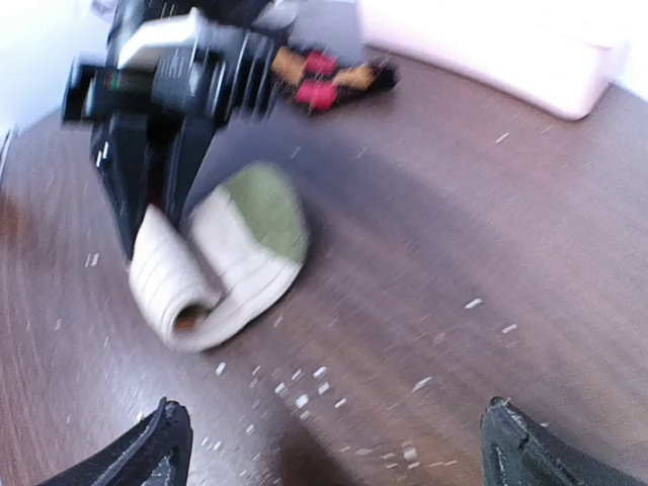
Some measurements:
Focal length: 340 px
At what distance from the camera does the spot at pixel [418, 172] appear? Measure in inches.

8.3 in

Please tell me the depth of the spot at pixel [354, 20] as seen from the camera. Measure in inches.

17.6 in

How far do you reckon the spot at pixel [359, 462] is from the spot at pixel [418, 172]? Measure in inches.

6.6 in

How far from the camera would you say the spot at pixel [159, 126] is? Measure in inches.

6.0 in

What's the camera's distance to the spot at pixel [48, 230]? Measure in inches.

8.6 in

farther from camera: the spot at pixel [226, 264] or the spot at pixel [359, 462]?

the spot at pixel [226, 264]

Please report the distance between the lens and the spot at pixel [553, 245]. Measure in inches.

6.5 in

